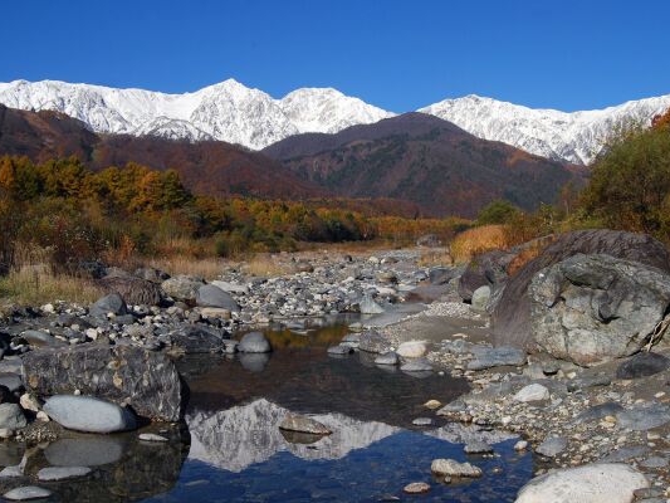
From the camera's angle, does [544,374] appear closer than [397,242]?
Yes

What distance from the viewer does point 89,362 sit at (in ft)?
25.7

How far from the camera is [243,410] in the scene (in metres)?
8.30

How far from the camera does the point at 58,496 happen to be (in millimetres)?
5578

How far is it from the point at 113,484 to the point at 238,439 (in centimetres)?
152

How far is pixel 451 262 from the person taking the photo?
87.4 ft

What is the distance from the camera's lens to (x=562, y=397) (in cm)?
765

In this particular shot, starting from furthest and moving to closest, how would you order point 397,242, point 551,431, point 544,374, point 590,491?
1. point 397,242
2. point 544,374
3. point 551,431
4. point 590,491

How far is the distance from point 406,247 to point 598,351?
44809mm

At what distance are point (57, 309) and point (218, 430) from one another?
747cm

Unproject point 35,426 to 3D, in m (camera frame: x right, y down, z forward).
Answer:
(-3.02, 1.77, 7.14)

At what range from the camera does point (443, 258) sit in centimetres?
3112

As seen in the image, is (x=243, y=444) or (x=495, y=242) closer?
(x=243, y=444)

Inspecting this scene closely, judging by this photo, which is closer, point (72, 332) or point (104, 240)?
point (72, 332)

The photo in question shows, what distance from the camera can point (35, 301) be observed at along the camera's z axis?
13.9 m

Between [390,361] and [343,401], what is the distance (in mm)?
2156

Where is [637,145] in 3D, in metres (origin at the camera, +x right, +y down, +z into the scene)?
(6.98, -2.45, 15.96)

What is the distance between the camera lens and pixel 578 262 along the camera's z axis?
9.29m

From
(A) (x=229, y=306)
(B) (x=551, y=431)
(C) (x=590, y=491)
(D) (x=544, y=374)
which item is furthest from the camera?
(A) (x=229, y=306)

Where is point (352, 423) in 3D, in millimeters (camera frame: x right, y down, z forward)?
(193, 1880, 7658)

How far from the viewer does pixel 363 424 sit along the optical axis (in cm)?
760

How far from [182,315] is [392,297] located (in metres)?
6.36

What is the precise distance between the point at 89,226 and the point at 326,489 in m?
16.8
